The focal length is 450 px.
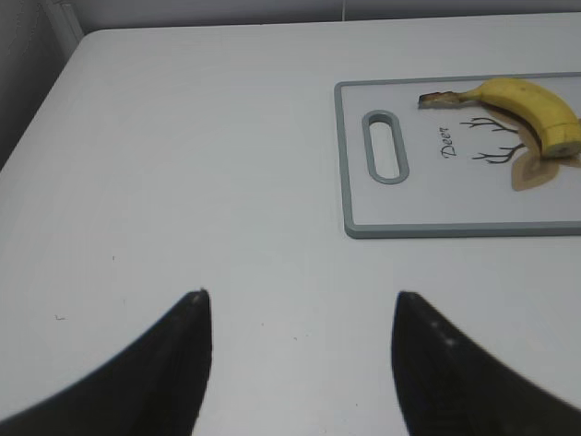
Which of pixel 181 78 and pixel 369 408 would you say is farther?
pixel 181 78

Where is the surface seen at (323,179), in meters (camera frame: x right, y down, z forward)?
(0.033, -0.039, 0.453)

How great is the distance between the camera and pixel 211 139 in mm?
501

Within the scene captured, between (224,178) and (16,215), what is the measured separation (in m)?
0.206

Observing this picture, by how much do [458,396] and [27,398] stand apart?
0.351m

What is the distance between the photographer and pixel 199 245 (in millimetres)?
412

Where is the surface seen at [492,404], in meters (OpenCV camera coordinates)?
(0.031, 0.029, 0.072)

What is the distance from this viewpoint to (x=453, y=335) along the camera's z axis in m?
0.095

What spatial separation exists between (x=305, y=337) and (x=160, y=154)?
263mm

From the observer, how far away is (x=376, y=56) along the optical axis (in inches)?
22.97

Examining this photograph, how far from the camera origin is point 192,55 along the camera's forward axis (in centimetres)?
61.2

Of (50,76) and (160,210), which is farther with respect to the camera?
(50,76)

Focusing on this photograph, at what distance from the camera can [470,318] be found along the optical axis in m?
0.353

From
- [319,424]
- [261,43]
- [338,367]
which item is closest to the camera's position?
[319,424]

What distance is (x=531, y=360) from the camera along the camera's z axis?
1.085 ft

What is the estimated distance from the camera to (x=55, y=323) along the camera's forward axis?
372 mm

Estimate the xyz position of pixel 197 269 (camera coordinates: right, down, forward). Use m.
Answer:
(-0.081, 0.045, 0.395)

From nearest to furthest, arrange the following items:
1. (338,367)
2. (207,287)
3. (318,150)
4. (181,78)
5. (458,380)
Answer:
(458,380), (338,367), (207,287), (318,150), (181,78)

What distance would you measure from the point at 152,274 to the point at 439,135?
1.039ft

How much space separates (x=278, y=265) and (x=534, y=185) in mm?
250

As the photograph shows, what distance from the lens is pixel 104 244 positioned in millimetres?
419

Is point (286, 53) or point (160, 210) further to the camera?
point (286, 53)

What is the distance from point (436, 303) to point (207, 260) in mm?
196
